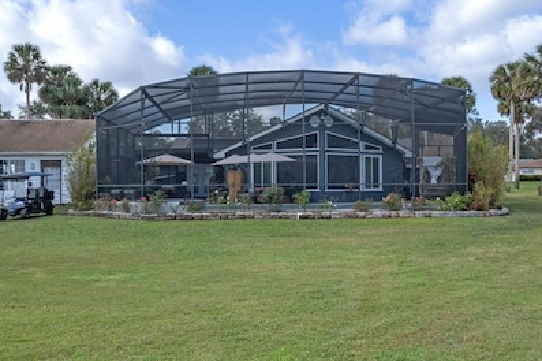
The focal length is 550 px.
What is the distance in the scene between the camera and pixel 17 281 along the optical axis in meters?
7.31

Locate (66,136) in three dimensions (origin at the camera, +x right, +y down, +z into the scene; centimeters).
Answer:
(-1013, -219, 2719)

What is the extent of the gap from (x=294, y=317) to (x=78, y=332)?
196 cm

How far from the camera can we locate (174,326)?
5006mm

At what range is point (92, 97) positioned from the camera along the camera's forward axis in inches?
1417

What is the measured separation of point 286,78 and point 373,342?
1516cm

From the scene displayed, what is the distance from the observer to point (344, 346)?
172 inches

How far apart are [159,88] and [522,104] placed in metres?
28.4

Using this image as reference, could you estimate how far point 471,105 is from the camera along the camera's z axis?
44228mm

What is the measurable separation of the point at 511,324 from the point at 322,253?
484cm

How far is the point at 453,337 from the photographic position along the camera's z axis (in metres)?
4.57

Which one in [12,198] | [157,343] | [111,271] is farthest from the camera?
[12,198]

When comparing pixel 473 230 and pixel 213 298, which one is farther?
pixel 473 230

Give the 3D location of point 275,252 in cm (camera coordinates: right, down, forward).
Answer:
(7, 129, 984)

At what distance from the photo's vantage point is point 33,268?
830 cm

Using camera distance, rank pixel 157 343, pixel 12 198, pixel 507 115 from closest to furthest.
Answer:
1. pixel 157 343
2. pixel 12 198
3. pixel 507 115

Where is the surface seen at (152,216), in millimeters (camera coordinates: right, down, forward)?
(-3646, 1112, 16848)

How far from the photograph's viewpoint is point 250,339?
180 inches

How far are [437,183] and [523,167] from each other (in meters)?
59.7

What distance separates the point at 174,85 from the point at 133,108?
219cm

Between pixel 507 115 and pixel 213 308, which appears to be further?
pixel 507 115

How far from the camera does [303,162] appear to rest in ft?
61.0

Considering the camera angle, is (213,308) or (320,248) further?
(320,248)
